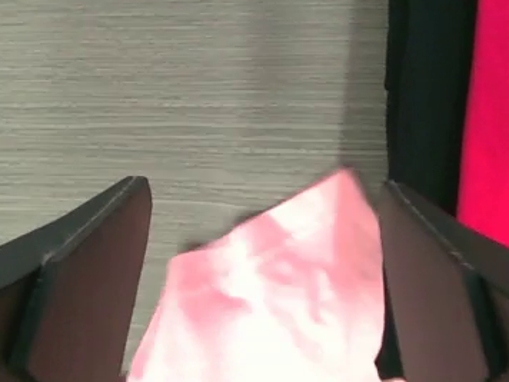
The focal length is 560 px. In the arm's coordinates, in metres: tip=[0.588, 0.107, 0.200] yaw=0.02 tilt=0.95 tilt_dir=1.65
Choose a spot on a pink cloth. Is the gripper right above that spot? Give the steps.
Pink cloth: pixel (255, 374)
Spot straight below the gripper: (293, 178)
Offset right in the picture: about -0.022 m
Offset up in the picture: about -0.111 m
Picture right, in the arm's axes = (cos(yaw), sin(yaw)) = (cos(0.02), sin(0.02)) = (1.000, 0.020)
Picture up, in the arm's axes = (-sin(yaw), cos(yaw)) = (-0.020, 1.000)
Move = offset right * picture right + offset up * picture up = -0.022 * (1.000, 0.020) + (-0.111) * (-0.020, 1.000) = (-0.020, -0.111) m
Target = tip + move = (0.588, 0.107) + (-0.020, -0.111) = (0.568, -0.004) m
Distance to move = sqrt((-0.020)^2 + (-0.111)^2) = 0.113 m
Lined up (within 0.02 m)? 0.113 >= 0.02, so no
